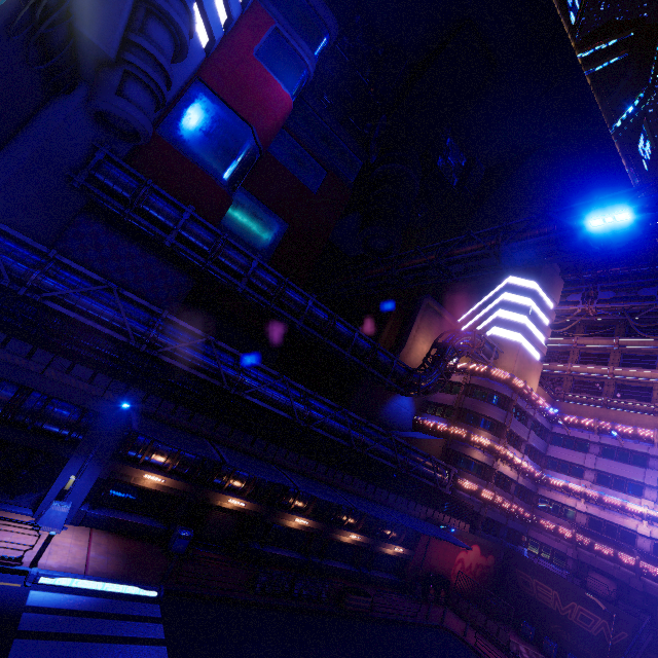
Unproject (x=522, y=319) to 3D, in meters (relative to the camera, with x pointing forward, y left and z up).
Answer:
(40.53, -23.88, 1.20)

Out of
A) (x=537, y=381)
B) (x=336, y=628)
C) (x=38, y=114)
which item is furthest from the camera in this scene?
(x=537, y=381)

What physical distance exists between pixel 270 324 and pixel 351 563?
2165 centimetres

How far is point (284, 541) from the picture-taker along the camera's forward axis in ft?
72.7

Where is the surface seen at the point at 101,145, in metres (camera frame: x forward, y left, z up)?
(18.08, 12.51, 10.08)

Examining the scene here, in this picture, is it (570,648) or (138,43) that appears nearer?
(138,43)

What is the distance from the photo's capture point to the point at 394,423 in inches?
1538

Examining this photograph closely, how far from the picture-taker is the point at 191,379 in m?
19.7

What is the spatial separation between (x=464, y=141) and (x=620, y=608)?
7287 cm

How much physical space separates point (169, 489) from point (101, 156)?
18.4 meters

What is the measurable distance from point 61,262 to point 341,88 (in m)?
53.3

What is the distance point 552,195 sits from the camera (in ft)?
225

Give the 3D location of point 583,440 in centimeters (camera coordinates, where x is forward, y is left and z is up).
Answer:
(3866, -2990, -1311)

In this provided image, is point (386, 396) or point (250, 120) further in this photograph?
point (386, 396)

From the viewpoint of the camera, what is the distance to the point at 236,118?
24.3 m

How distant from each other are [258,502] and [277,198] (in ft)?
91.6

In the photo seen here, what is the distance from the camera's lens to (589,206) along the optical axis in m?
67.6

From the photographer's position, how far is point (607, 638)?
2675 cm

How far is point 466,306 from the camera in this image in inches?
1786

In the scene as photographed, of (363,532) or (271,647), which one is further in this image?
(363,532)

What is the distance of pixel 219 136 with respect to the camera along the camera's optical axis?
2362 cm

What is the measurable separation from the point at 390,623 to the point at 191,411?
1846 cm

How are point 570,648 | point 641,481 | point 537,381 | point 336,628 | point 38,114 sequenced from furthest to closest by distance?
point 537,381
point 641,481
point 570,648
point 336,628
point 38,114
